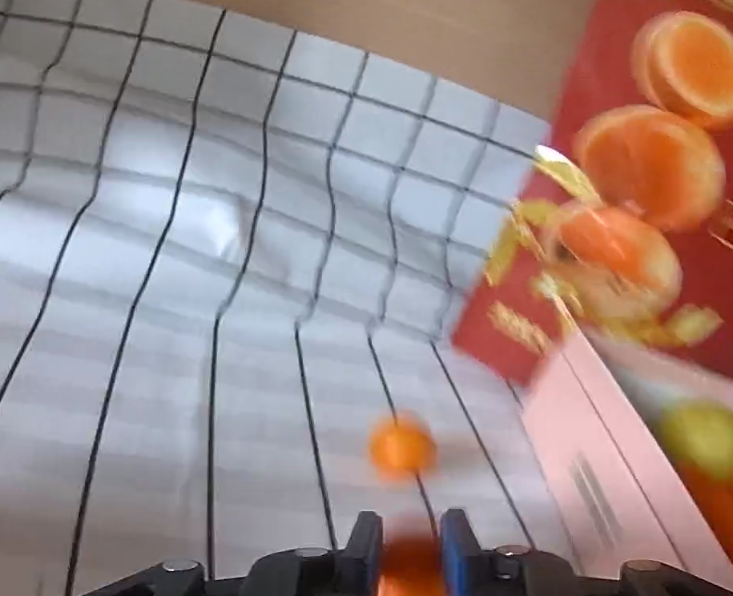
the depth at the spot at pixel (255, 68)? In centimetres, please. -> 35.2 cm
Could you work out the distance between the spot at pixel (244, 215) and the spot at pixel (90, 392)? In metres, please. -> 0.128 m
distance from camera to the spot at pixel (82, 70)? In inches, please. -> 12.7 in
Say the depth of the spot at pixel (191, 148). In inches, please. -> 12.4 in
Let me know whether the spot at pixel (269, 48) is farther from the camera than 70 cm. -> no
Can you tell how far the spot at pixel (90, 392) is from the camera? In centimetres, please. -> 24.0 cm
